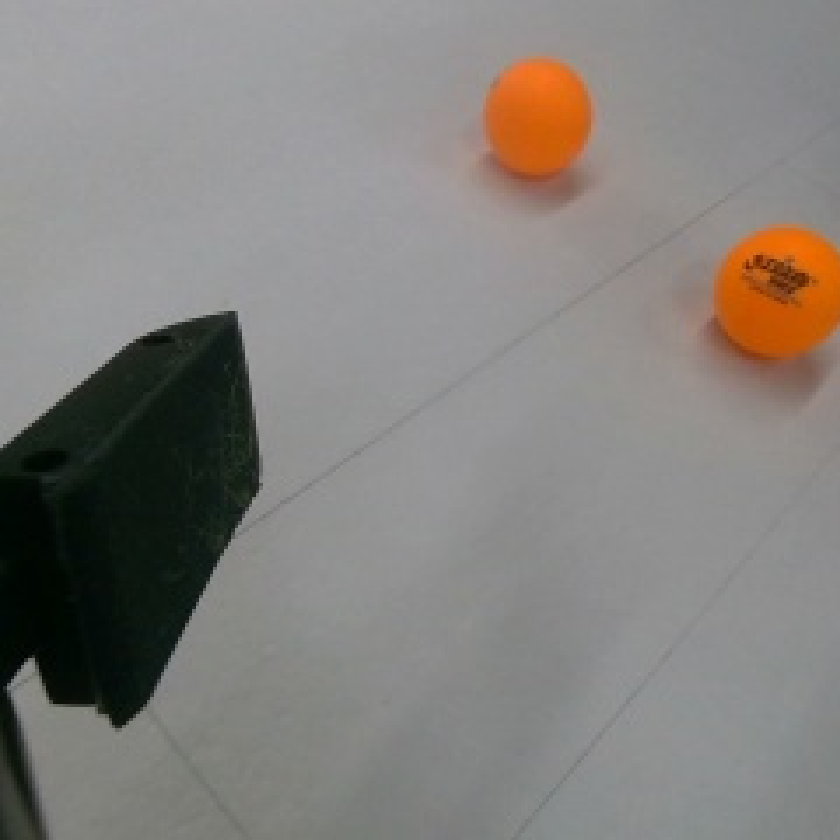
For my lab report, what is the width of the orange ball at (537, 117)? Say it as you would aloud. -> Four centimetres
